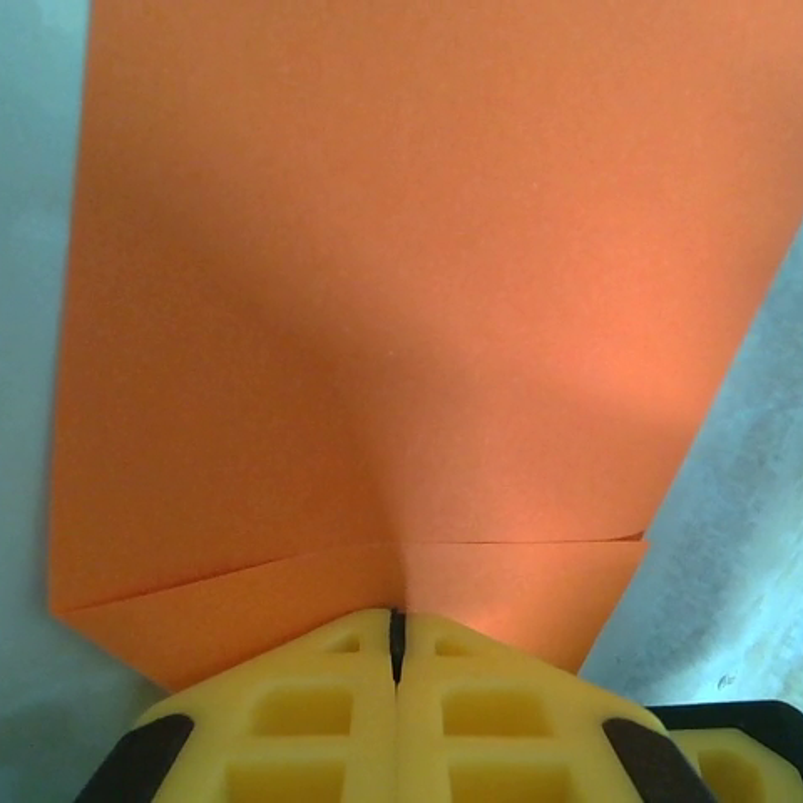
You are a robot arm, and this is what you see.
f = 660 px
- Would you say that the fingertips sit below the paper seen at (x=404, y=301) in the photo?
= yes
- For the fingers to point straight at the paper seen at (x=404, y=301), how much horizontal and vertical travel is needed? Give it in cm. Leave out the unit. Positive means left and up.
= -0.1, +5.0
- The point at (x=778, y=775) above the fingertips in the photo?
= no
